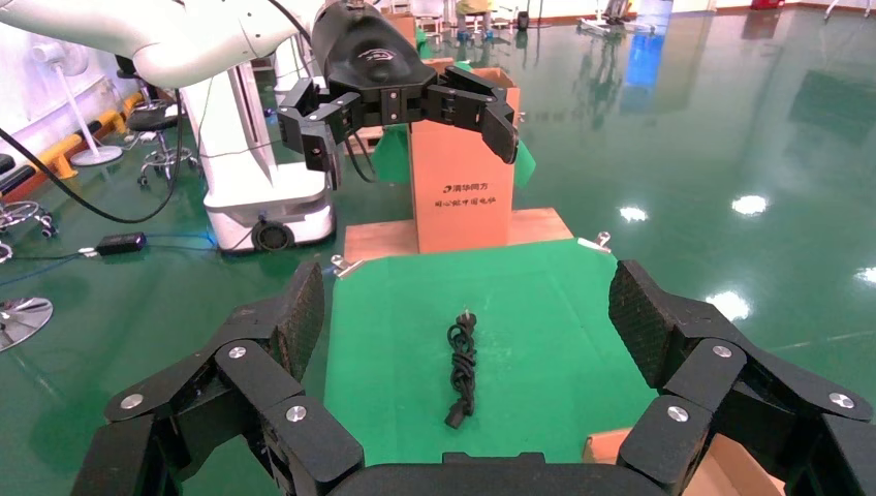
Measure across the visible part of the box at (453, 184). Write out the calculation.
Actual span ≈ 19.9 cm
Endpoints: (413, 187), (513, 182)
Span in the image = sqrt((513 - 413)^2 + (187 - 182)^2) = 100 px
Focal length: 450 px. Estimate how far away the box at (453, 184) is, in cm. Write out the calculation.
Depth = focal length * actual span / span in the image = 450 * 19.9 / 100 = 89.5 cm
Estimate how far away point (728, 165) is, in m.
1.319
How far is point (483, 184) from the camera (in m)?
0.891
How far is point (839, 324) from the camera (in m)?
0.781
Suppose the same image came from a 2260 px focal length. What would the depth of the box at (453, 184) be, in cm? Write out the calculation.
Depth = focal length * actual span / span in the image = 2260 * 19.9 / 100 = 449.7 cm
